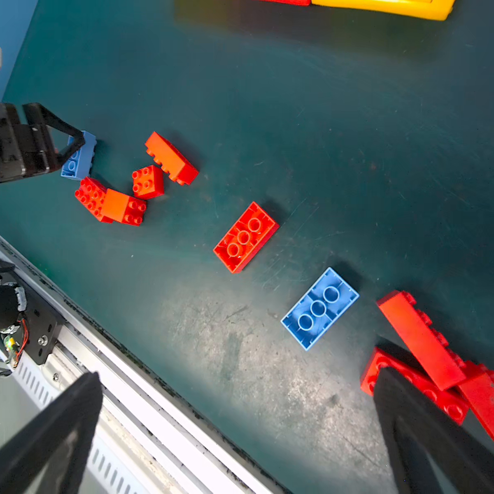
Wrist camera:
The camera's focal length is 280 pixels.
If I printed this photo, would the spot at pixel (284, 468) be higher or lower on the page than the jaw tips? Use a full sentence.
In the photo, the spot at pixel (284, 468) appears lower than the jaw tips.
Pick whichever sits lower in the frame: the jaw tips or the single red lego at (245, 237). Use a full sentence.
The jaw tips are lower in the frame.
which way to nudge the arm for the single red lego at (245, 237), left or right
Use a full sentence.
To bring the tool in line with the single red lego at (245, 237), nudge it right.
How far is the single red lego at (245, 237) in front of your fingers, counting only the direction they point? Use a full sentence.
The axial distance from the jaws to the single red lego at (245, 237) is 0.193 metres.
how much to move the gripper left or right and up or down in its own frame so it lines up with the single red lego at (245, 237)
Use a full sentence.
Move the gripper 0.023 metres to the right and 0.048 metres down.
